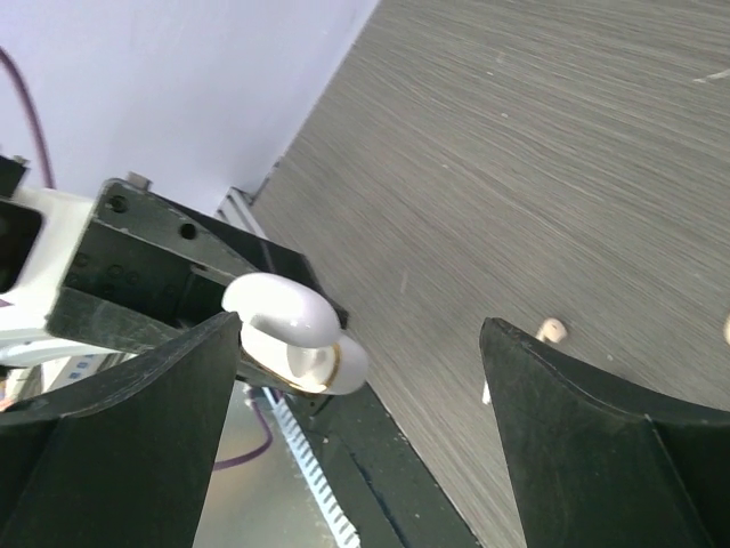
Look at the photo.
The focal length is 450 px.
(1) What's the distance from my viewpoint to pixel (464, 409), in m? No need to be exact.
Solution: about 0.38 m
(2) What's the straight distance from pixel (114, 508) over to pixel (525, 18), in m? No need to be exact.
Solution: about 0.50 m
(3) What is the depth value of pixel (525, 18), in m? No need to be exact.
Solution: about 0.43 m
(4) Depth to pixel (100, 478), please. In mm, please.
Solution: about 73 mm
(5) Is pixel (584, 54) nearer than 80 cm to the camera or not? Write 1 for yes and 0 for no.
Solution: 1
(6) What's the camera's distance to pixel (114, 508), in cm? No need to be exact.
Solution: about 8 cm
